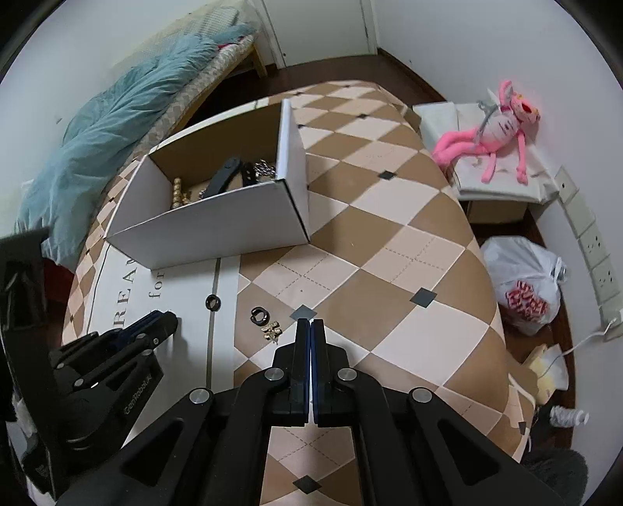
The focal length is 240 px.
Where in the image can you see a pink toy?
(502,120)

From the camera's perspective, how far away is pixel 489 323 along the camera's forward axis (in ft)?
0.39

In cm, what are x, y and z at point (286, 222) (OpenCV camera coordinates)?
(-1.5, -2.9, 16.0)

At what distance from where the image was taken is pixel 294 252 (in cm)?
18.5

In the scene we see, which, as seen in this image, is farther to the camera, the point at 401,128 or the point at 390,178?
the point at 401,128

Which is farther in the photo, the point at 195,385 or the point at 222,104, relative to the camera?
the point at 222,104

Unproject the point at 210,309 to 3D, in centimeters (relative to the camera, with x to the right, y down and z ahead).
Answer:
(-7.9, 3.5, 17.7)

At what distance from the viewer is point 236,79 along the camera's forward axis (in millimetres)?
1691

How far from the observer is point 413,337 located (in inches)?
5.29

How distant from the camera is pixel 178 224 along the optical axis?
0.15 m

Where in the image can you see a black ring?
(259,315)

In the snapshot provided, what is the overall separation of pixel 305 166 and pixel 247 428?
0.747 feet

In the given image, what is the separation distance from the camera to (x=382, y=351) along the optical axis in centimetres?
13.7

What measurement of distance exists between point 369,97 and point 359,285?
0.28 m

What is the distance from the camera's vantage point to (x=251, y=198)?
136mm

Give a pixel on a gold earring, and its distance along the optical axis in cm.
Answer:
(271, 330), 16.1 cm

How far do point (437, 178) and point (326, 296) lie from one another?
0.478 feet

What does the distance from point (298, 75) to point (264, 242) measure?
188.6cm

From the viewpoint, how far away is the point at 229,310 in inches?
6.88

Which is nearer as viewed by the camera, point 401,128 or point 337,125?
point 401,128
